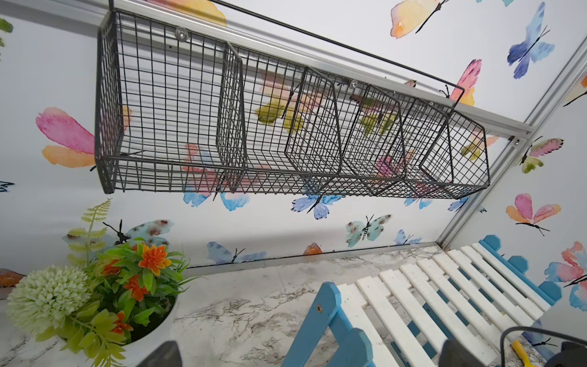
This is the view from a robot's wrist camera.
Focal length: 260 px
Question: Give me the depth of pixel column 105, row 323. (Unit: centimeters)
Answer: 26.5 centimeters

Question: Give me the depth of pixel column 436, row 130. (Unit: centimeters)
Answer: 55.6 centimeters

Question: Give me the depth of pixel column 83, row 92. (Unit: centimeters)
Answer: 33.2 centimeters

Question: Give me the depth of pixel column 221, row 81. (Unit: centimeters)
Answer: 35.1 centimeters

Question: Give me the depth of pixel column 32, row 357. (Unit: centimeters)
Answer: 34.6 centimeters

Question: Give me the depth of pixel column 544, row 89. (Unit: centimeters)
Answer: 64.5 centimeters

